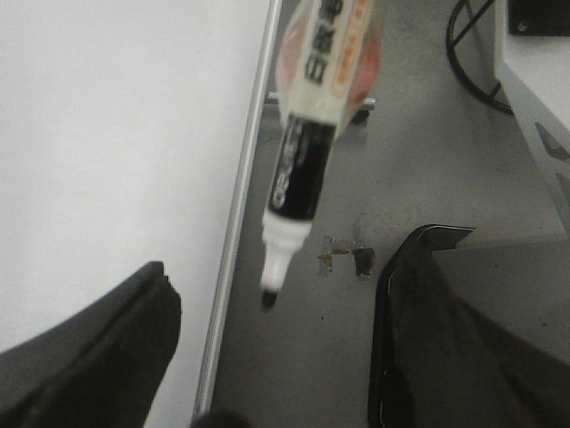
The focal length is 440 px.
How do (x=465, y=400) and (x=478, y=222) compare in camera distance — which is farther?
(x=478, y=222)

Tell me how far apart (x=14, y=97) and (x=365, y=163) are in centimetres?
94.4

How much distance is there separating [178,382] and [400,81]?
3.437ft

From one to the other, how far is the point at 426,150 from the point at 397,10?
0.457 metres

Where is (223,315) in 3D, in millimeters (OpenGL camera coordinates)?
(-58, -94, -421)

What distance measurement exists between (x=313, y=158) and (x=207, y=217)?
0.302 metres

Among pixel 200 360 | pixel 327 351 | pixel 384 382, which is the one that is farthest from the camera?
pixel 327 351

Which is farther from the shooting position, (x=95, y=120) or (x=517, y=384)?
(x=95, y=120)

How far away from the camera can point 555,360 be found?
2.88 inches

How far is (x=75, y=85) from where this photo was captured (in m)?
0.326

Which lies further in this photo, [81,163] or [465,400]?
[81,163]

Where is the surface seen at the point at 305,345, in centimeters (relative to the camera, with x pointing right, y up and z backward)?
(4.6, -30.2, -104.7)

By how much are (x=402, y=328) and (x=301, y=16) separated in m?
0.087

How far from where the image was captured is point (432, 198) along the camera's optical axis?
1106 mm

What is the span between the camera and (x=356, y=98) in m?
0.132

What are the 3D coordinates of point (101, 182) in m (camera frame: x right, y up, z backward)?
(-0.139, 0.024, -0.338)

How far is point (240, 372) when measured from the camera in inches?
40.90

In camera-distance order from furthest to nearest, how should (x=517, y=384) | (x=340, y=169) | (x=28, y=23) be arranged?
(x=340, y=169) > (x=28, y=23) > (x=517, y=384)

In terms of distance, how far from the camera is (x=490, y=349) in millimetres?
75

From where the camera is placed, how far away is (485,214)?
1086mm

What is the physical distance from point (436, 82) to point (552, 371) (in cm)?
124.2

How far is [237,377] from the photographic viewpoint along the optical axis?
1.037m

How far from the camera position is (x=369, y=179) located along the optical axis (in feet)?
3.740
